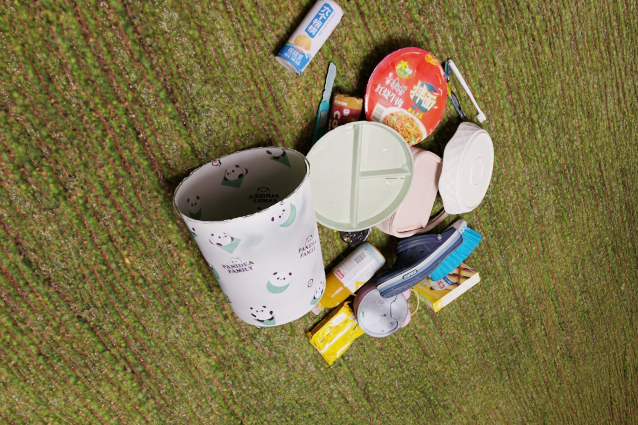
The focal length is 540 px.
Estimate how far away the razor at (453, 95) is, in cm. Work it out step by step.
Opposite edges: (444, 61), (462, 121)
Physical size across the view ≈ 13.4 cm
Size in pixels = √((462 − 444)² + (121 − 61)²) = 63 px
Distance from the camera = focal length × physical size ÷ size in pixels = 540 × 13.4 ÷ 63 = 114.9 cm
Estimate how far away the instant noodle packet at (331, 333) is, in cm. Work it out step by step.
Opposite edges: (308, 339), (351, 301)
Physical size across the view ≈ 13.0 cm
Size in pixels = √((351 − 308)² + (339 − 301)²) = 57 px
Distance from the camera = focal length × physical size ÷ size in pixels = 540 × 13.0 ÷ 57 = 123.2 cm
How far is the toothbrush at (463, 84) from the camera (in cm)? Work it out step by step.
Opposite edges: (447, 59), (483, 121)
Physical size across the view ≈ 15.6 cm
Size in pixels = √((483 − 447)² + (121 − 59)²) = 72 px
Distance from the camera = focal length × physical size ÷ size in pixels = 540 × 15.6 ÷ 72 = 117.0 cm
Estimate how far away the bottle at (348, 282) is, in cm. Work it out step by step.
Opposite edges: (311, 311), (378, 250)
Physical size across the view ≈ 19.2 cm
Size in pixels = √((378 − 311)² + (311 − 250)²) = 91 px
Distance from the camera = focal length × physical size ÷ size in pixels = 540 × 19.2 ÷ 91 = 113.9 cm
